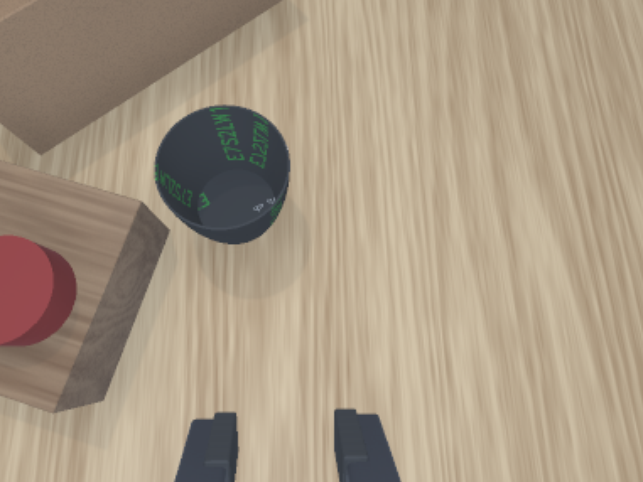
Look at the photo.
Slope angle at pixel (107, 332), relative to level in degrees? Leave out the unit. 90
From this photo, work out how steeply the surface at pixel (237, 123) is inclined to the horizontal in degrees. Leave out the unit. 86
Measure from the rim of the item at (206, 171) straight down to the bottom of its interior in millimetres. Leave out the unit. 59
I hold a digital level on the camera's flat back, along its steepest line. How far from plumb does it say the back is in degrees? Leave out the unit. 75
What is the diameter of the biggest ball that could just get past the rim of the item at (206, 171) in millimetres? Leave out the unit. 63
